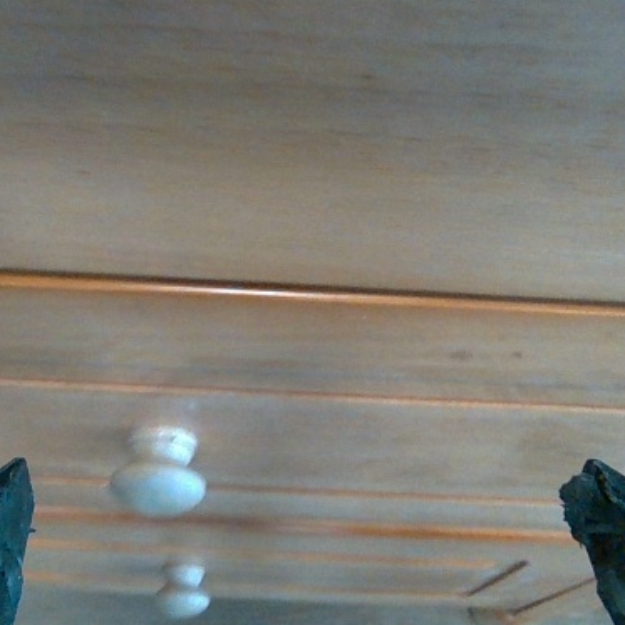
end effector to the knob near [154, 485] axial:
0.051 metres
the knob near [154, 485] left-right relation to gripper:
Left
